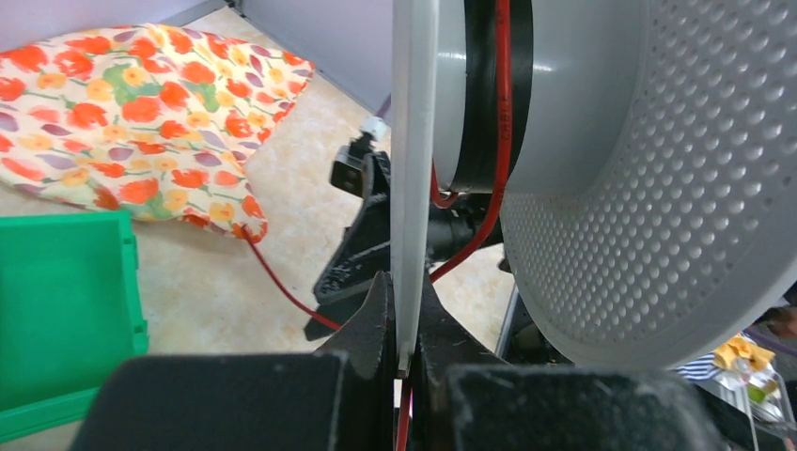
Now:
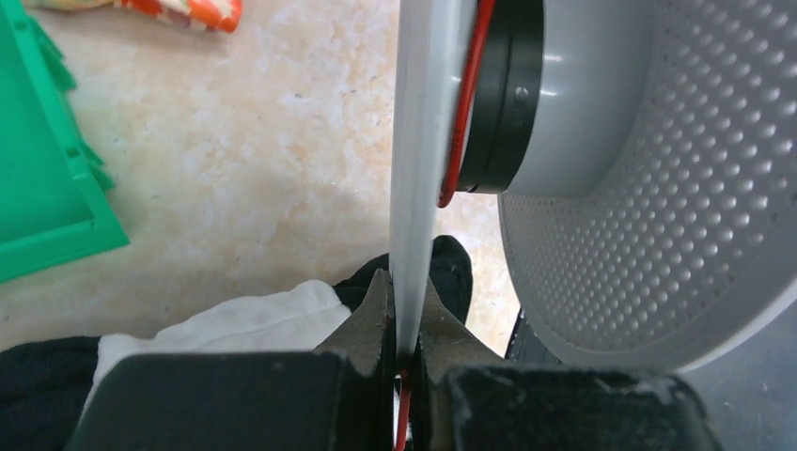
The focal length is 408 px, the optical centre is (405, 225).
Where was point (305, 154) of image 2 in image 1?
[294, 334]
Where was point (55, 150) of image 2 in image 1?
[107, 321]
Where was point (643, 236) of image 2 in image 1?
moved
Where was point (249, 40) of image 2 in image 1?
[264, 246]
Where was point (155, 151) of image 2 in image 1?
[180, 325]
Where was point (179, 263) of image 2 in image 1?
hidden
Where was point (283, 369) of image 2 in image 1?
on the gripper
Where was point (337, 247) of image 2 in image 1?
hidden
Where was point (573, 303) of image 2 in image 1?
moved
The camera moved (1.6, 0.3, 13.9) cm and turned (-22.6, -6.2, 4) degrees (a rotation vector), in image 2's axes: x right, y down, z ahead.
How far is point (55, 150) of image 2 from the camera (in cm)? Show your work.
Match in image 1: (107, 321)
Lens distortion: small
Corrected for the turn = (107, 321) rotated by (22.6, 6.2, -4) degrees = (177, 174)
Disparity in x = 177 - 55 = 122 px
Pixels from centre = 177 - 405 = -228 px
Depth = (focal length × move right - pixels from centre × move ahead) / disparity = (408 × 1.6 - (-228) × 13.9) / 122 = (652.8 - (-3169.2)) / 122 = 3822 / 122 = 31.3 cm
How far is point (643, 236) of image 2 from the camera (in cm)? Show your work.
Match in image 1: it moved, so can't triangulate
Estimated depth ≈ 11.1 cm
